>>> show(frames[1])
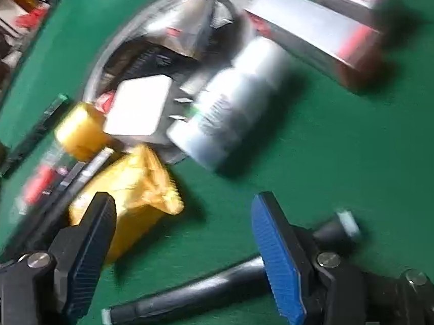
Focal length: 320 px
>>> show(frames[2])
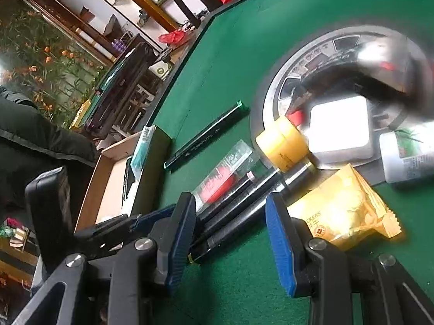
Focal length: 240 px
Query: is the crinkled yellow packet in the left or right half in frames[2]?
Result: right
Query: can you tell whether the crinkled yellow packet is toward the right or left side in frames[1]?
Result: left
